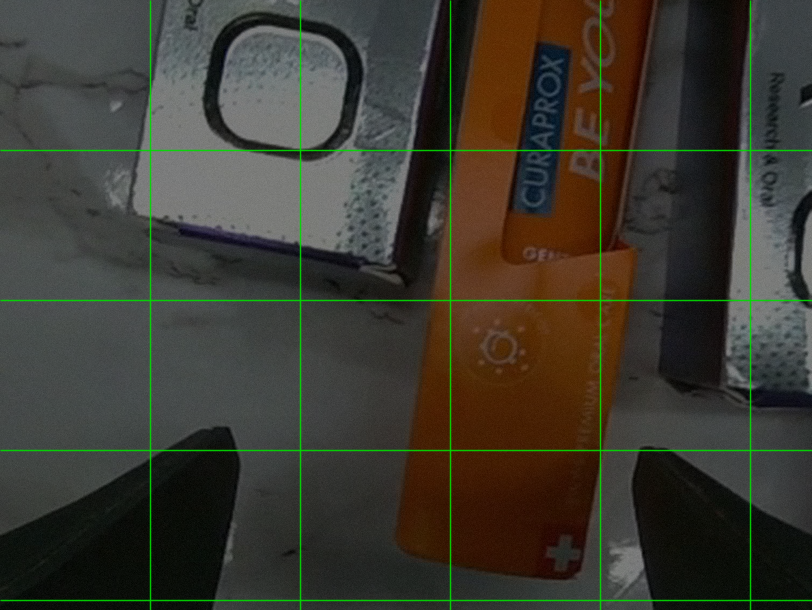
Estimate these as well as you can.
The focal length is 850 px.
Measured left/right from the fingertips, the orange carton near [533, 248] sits two centimetres to the right.
